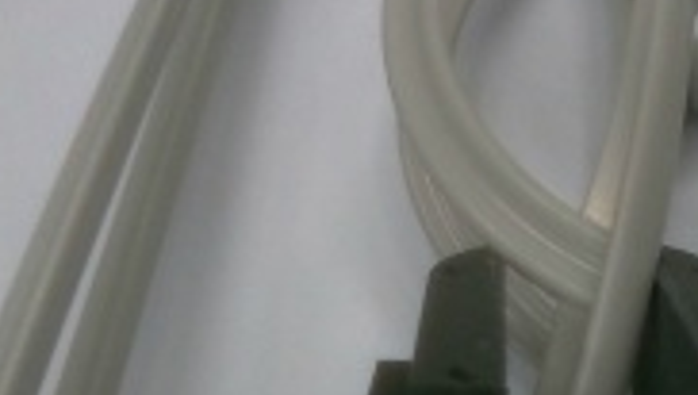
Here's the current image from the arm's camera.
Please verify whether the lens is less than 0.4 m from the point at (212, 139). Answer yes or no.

Yes

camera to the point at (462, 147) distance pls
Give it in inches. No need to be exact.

Approx. 5 in

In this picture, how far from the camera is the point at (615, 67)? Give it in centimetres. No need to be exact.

Approx. 16 cm

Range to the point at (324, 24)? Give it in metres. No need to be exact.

Approx. 0.19 m

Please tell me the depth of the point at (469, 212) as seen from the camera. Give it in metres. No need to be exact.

Approx. 0.11 m

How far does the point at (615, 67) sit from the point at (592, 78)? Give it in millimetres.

Approx. 5 mm

